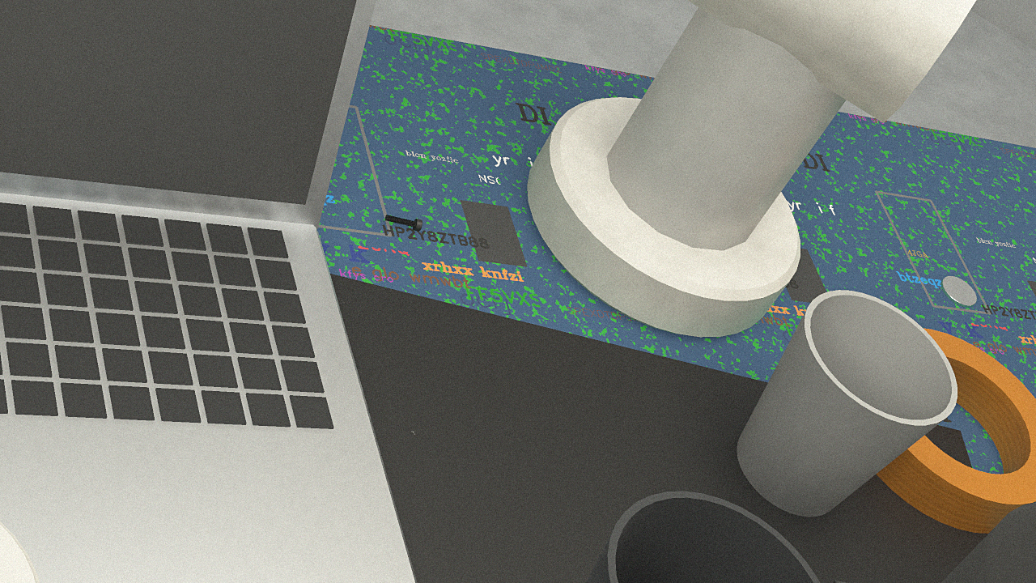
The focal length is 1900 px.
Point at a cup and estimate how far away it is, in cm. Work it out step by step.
Position in the image: (827, 424)
Edge pixels: (741, 469), (920, 326)
Apparent span = √((920 − 741)² + (469 − 326)²) = 229 px
True span ≈ 10.5 cm
Distance = focal length × true span ÷ apparent span = 1900 × 10.5 ÷ 229 = 87.1 cm
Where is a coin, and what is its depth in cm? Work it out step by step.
Position in the image: (958, 291)
Edge pixels: (945, 277), (973, 305)
Apparent span = √((973 − 945)² + (305 − 277)²) = 40 px
True span ≈ 2.2 cm
Distance = focal length × true span ÷ apparent span = 1900 × 2.2 ÷ 40 = 104.5 cm
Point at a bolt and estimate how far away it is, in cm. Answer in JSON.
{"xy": [414, 223], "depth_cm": 90.1}
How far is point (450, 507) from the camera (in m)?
0.791
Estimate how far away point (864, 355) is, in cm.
88.7
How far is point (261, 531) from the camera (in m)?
0.725
